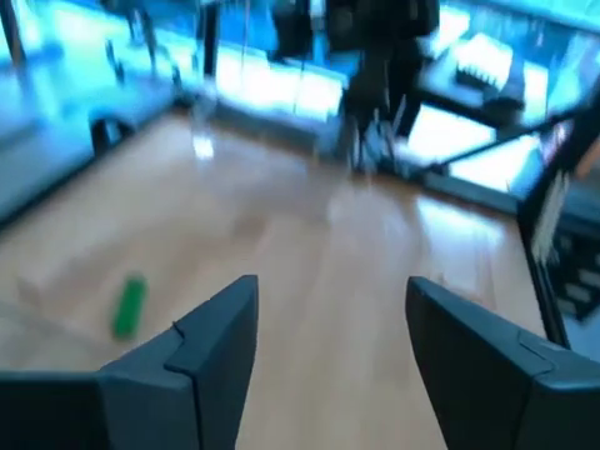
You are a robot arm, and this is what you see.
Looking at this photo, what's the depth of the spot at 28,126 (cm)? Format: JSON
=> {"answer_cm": 220.0}
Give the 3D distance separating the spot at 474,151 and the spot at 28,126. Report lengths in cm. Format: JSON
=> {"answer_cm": 237.6}
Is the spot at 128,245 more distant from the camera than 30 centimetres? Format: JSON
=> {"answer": true}
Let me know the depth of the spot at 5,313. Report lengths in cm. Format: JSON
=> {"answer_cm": 42.3}
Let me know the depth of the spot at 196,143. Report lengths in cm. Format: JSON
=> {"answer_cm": 78.3}
